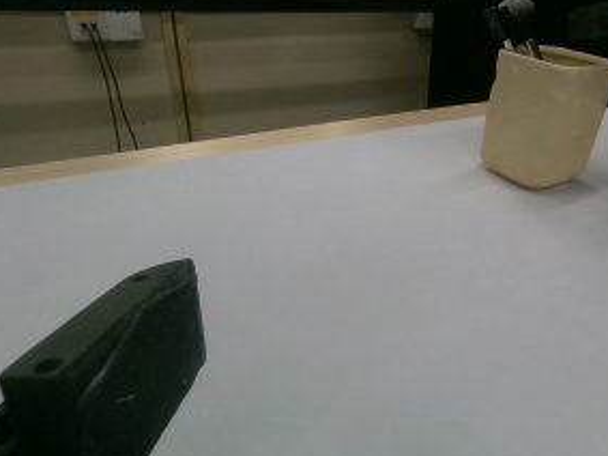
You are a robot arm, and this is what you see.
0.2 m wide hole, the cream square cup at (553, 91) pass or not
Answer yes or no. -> yes
